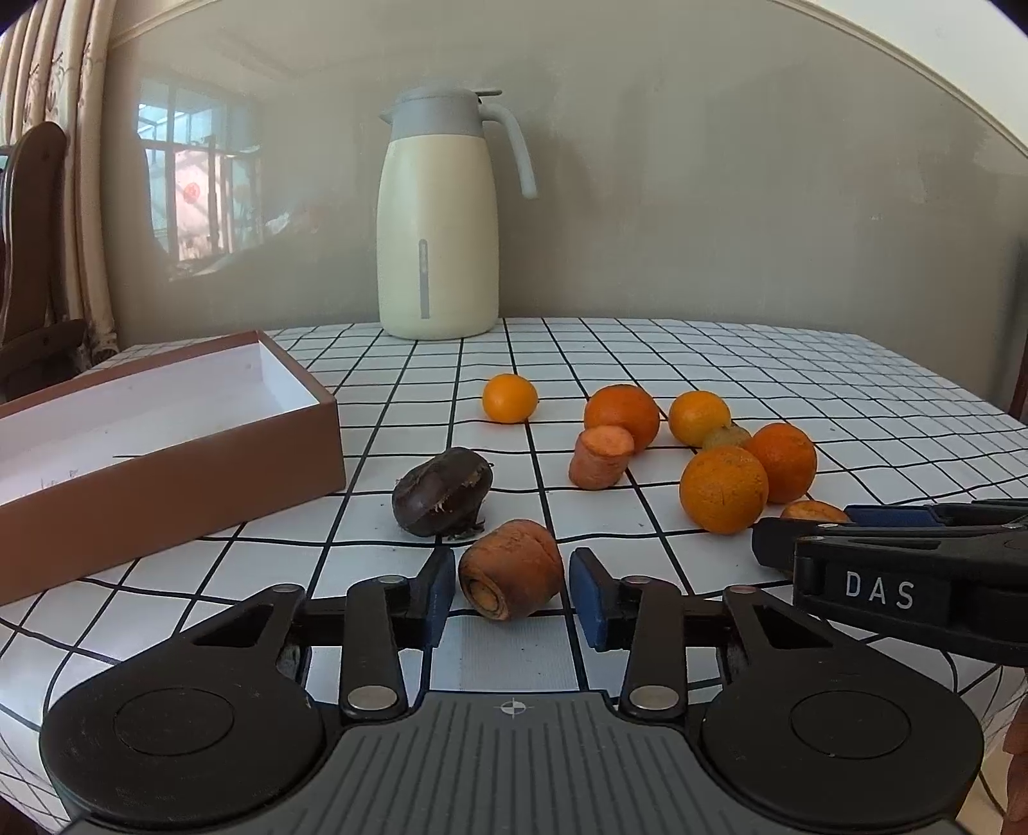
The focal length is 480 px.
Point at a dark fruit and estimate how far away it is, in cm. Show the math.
Location: (444, 492)
Endpoints: (429, 536), (452, 448)
Apparent size = sqrt((452 - 429)**2 + (536 - 448)**2) = 91 px
Physical size ~ 3.7 cm
Distance = focal length * physical size / apparent size = 480 * 3.7 / 91 = 19.5 cm
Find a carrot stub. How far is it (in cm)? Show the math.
Location: (513, 569)
Endpoints: (466, 598), (556, 546)
Apparent size = sqrt((556 - 466)**2 + (598 - 546)**2) = 104 px
Physical size ~ 3.3 cm
Distance = focal length * physical size / apparent size = 480 * 3.3 / 104 = 15.2 cm
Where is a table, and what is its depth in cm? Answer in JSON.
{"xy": [771, 373], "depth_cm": 40.7}
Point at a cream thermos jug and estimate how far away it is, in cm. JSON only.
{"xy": [441, 219], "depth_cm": 42.9}
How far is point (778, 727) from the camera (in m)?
0.049
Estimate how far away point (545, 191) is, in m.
0.544
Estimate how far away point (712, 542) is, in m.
0.190
